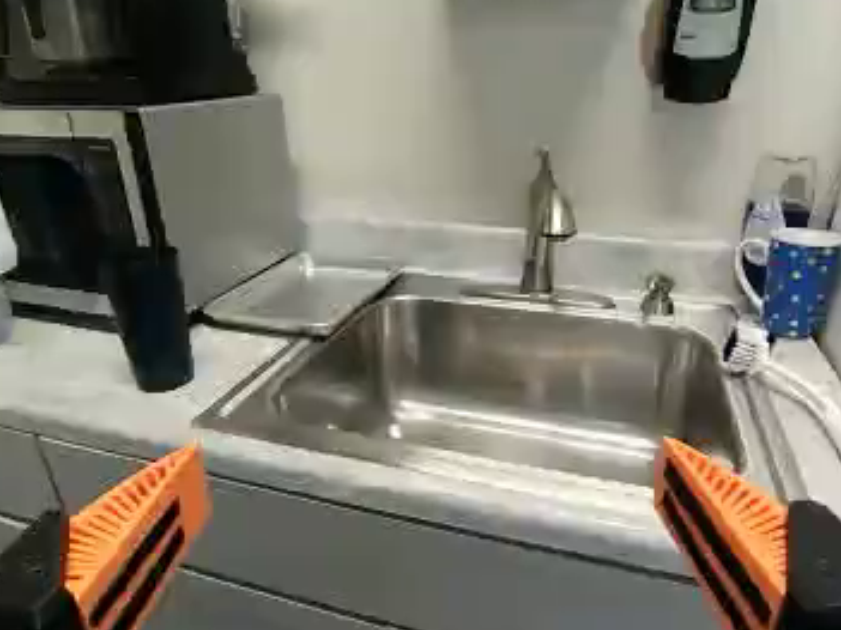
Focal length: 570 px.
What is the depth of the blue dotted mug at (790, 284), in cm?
79.2
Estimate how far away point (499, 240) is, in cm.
105.1
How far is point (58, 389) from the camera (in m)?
0.729
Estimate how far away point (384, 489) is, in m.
0.555
